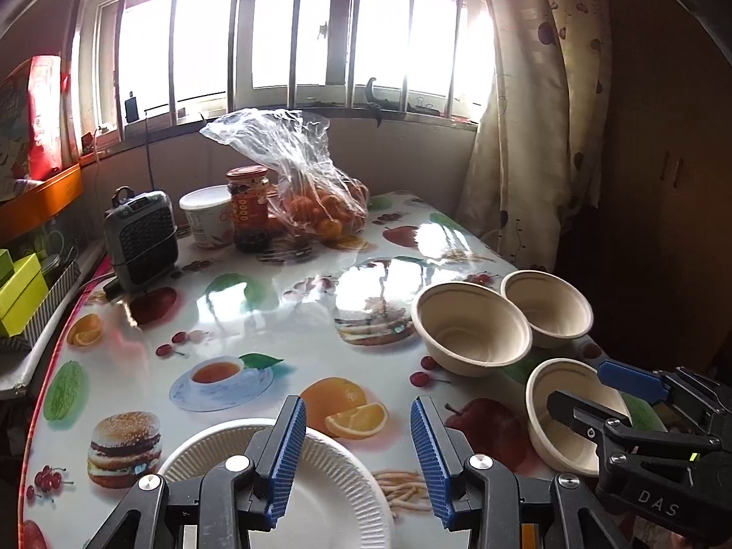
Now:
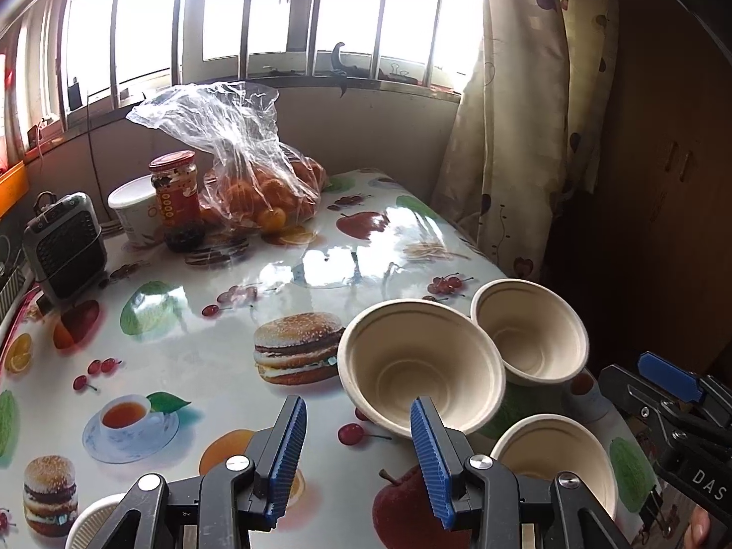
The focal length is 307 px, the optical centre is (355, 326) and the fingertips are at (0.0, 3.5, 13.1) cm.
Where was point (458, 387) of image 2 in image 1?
[496, 345]
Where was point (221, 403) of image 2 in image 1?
[310, 360]
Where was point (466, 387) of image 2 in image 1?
[502, 344]
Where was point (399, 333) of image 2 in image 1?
[448, 307]
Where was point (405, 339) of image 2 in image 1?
[453, 312]
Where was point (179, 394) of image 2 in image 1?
[271, 354]
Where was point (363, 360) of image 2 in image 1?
[425, 325]
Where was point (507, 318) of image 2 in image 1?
[527, 301]
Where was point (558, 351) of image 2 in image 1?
[569, 322]
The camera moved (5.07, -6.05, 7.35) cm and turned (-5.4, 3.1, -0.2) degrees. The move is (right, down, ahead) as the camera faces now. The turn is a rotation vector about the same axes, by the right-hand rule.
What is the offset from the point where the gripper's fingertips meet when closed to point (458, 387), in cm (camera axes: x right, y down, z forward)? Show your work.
Match in image 1: (496, 345)
Lens distortion: small
Without the rotation = (496, 345) rotated by (5.4, -3.1, 0.2) degrees = (476, 316)
Shift in y = 316 − 387 = -71 px
Pixels from centre = 316 − 326 = -10 px
Depth = (focal length × move down − pixels from centre × move ahead) / shift = (307 × (-6.05) − (-10) × 7.35) / (-71) = (-1857.35 − (-73.5)) / (-71) = -1783.85 / (-71) = 25.1 cm
Right of the camera ≈ 9.0 cm
Down from the camera ≈ 5.3 cm
Offset = (right, down, depth) − fingertips = (9.0, 5.3, 25.1) − (0.0, 3.5, 13.1) = (9.0, 1.8, 12.0) cm
Is that point where the fingertips would close? no
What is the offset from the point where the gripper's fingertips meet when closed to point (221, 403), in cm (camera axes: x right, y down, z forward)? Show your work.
Match in image 1: (310, 360)
Lens distortion: too large to triangulate
Depth by eye ≈ 23.4 cm
Right of the camera ≈ -11.3 cm
Down from the camera ≈ 6.4 cm
Offset = (right, down, depth) − fingertips = (-11.3, 6.4, 23.4) − (0.0, 3.5, 13.1) = (-11.3, 2.9, 10.3) cm
Is that point where the fingertips would close? no
